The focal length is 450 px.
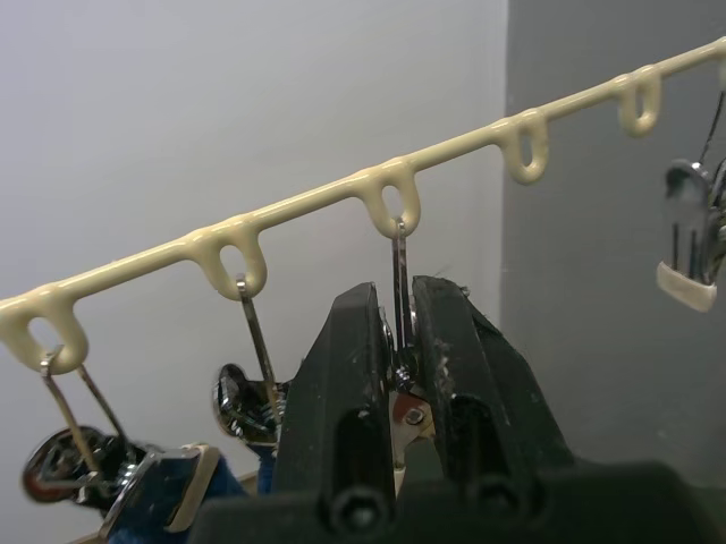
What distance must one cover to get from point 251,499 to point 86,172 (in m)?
0.77

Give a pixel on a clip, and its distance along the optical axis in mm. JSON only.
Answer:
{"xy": [399, 391], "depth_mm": 95}

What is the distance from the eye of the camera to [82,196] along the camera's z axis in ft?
2.25

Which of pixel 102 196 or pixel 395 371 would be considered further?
pixel 102 196

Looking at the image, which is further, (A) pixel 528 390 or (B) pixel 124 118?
(B) pixel 124 118

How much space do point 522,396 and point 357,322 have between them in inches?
1.23

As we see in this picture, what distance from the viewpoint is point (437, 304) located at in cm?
8.6

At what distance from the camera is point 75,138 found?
25.97 inches

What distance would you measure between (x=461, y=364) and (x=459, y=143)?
0.267 ft

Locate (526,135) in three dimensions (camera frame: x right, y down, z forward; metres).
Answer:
(0.050, -0.043, 0.142)

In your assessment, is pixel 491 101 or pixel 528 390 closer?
pixel 528 390

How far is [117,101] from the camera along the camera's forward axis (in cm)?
66.7

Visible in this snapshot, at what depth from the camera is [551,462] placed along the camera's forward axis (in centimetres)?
6.1

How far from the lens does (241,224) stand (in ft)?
0.38

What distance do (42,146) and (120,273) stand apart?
70.0 cm

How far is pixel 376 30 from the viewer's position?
77.5cm

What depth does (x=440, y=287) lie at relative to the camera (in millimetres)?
93

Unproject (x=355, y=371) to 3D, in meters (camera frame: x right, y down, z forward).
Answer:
(-0.002, 0.016, 0.071)
